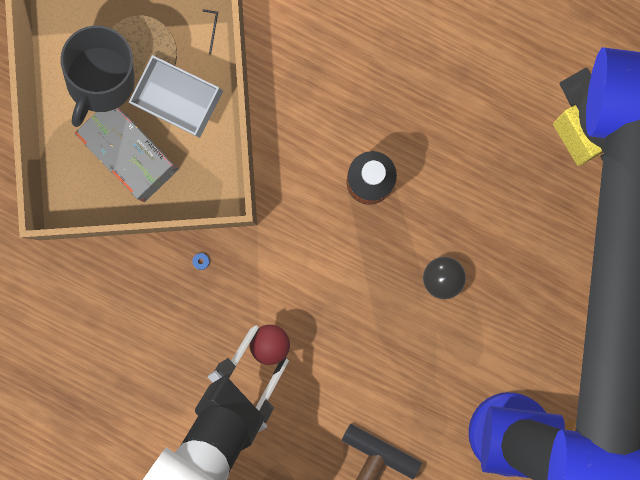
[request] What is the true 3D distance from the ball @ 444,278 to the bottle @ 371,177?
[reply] 0.19 m.
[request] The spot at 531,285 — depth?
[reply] 1.82 m.
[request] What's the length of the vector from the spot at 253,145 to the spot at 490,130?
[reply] 0.33 m.
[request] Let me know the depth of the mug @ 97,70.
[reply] 1.75 m.
